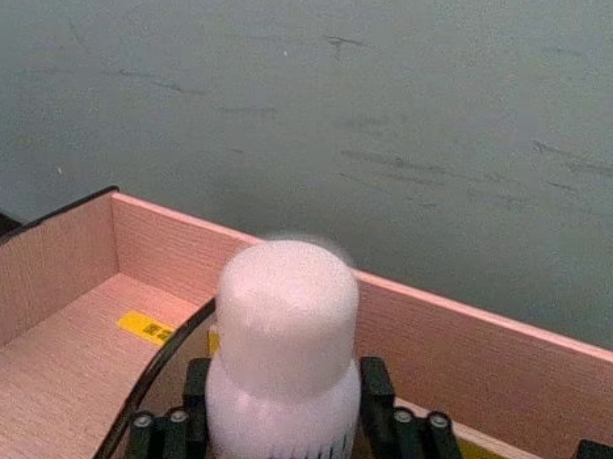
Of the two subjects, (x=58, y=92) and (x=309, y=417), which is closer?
(x=309, y=417)

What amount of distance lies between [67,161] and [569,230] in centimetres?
39.0

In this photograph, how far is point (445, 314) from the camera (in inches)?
8.57

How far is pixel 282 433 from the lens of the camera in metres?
0.14

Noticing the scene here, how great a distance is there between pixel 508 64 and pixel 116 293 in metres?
0.24

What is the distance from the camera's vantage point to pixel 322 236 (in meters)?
0.33

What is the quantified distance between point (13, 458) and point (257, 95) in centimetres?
22.5

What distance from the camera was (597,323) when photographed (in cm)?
26.7

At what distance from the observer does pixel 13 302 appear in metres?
0.25

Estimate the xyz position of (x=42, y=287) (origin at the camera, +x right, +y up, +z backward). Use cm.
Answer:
(-13.9, -3.1, -26.1)

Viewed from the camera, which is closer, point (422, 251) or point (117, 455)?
point (117, 455)

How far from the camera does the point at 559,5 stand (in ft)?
0.72

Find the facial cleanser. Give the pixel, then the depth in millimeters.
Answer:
(282, 319), 129 millimeters

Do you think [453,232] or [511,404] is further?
[453,232]

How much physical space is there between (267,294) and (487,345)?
0.381ft

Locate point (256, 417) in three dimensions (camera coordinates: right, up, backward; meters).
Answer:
(-0.014, -0.052, -0.143)

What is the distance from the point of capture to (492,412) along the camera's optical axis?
22.6cm

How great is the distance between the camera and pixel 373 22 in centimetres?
26.0
